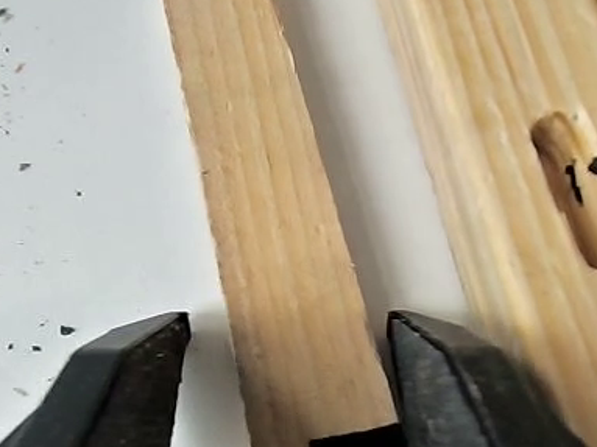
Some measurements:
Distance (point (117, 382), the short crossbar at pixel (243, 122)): 0.070 m
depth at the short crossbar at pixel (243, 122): 0.116 m
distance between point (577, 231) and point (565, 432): 0.054 m
